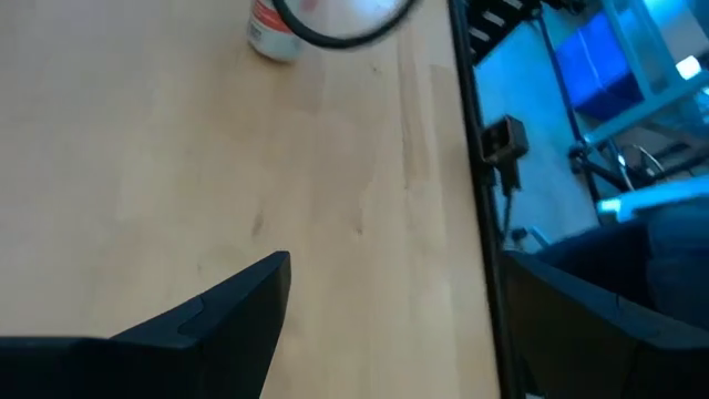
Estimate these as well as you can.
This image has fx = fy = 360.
Along the approach direction, how far must the gripper still advance to reach the can @ [274, 40]? Tell me briefly.
0.270 metres from the fingertips.
Where does the can @ [274, 40] sit, left or right, with respect to the gripper? Tell me briefly.
Should be left.
In camera terms, does the TCP go up or down to point at the can @ [274, 40]? Answer in a sentence.
Shift up.
